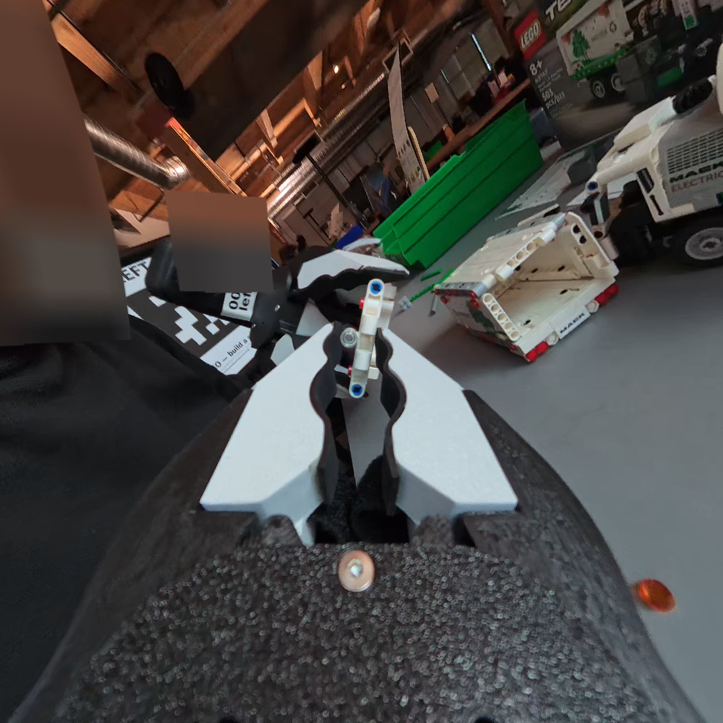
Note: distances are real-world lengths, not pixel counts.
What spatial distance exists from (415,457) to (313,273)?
6.76 inches

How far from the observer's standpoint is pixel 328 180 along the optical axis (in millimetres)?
4181

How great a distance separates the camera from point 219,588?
0.047 meters

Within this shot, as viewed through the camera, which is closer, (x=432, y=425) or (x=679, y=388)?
(x=432, y=425)

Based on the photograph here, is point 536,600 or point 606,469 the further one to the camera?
point 606,469

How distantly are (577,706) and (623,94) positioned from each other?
0.585 m

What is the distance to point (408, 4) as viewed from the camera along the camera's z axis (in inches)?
196.24

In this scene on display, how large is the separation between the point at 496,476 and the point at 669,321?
0.169 metres

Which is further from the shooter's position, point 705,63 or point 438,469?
point 705,63

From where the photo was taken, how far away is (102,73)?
2636mm

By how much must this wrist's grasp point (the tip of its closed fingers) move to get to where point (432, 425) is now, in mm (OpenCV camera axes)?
(20, 32, -70)

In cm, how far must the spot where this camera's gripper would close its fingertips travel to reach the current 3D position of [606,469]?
12.6

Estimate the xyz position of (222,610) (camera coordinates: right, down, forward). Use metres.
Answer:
(-0.021, 0.037, 0.045)

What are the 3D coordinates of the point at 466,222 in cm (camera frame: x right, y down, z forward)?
(18.6, -24.6, 53.7)

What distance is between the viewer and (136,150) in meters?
2.919

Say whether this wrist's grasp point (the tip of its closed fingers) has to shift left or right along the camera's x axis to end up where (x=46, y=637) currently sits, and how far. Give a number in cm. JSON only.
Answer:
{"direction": "left", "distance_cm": 14.8}

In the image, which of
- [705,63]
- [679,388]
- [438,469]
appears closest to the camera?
[438,469]

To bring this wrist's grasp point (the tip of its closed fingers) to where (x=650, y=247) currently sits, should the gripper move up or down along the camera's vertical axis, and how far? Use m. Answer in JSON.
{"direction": "up", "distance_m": 0.053}

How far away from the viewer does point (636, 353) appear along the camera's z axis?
0.530ft

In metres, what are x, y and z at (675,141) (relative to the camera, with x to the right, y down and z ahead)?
(0.150, -0.105, 0.145)

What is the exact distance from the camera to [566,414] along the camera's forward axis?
0.539ft

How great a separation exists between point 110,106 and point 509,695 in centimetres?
471.3

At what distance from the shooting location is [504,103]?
263.6 centimetres

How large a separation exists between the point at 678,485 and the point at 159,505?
16.8 cm

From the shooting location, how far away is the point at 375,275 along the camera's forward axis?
16.9cm

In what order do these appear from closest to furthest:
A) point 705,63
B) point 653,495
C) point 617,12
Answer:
point 653,495 < point 705,63 < point 617,12

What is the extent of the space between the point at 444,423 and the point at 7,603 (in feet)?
0.722
